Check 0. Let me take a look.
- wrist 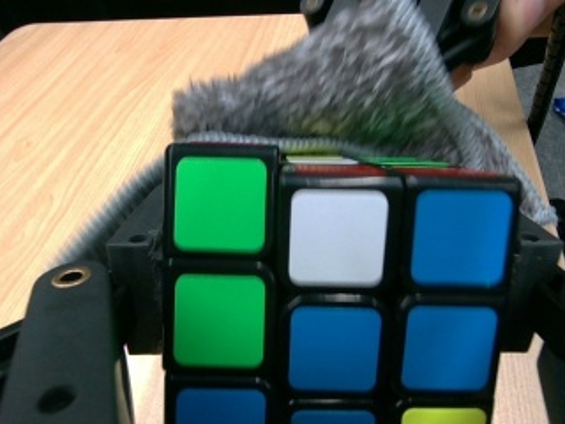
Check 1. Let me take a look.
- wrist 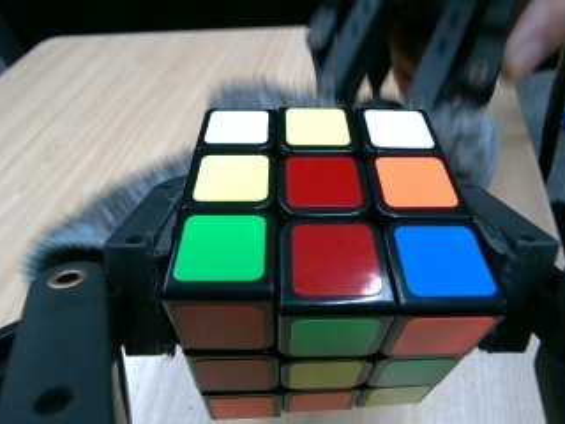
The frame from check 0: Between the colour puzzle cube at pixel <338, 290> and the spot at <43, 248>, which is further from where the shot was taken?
the spot at <43, 248>
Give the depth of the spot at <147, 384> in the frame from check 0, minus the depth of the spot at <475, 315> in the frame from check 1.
13.4 cm
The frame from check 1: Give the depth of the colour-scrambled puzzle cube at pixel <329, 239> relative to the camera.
7.4 cm
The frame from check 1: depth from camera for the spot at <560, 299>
6.8 cm
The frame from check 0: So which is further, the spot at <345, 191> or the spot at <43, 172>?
the spot at <43, 172>
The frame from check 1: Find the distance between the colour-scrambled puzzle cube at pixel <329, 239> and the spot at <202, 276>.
2.5 cm
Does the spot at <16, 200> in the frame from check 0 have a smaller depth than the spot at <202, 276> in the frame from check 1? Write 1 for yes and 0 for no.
0
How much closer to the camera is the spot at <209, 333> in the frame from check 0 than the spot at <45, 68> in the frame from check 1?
43.5 cm
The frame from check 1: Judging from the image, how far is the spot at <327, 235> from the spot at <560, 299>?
4.4 cm
